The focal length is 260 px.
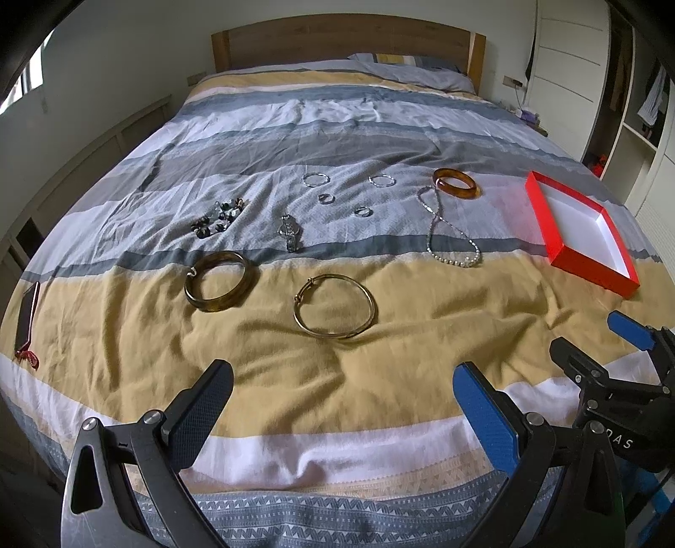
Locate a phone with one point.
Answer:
(26,314)

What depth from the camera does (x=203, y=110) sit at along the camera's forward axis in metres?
0.780

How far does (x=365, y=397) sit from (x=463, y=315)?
0.111 meters

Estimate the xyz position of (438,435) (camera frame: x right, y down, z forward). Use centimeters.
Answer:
(6.4, 10.0, 14.6)

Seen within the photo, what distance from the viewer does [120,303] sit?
0.713 feet

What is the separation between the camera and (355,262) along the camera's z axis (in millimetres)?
254

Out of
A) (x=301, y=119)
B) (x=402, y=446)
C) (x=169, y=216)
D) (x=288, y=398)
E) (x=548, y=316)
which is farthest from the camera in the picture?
(x=301, y=119)

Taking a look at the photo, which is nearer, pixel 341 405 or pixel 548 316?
pixel 341 405

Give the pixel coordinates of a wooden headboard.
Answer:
(346, 38)

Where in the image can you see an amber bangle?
[456,184]

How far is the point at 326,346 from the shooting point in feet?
0.648

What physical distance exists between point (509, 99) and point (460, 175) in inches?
75.53

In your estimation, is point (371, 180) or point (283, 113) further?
point (283, 113)

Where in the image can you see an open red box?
(591, 261)

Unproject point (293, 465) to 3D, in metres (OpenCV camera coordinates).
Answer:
(-0.033, 0.117, 0.139)

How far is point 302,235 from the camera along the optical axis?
28.0 centimetres

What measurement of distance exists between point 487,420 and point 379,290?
167 mm

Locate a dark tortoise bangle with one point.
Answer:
(220, 281)

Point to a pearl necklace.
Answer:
(451, 235)

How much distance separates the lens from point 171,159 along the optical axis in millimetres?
450

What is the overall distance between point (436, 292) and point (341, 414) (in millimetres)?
135

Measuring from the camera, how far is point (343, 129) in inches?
19.47

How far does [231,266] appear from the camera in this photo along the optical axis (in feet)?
0.826
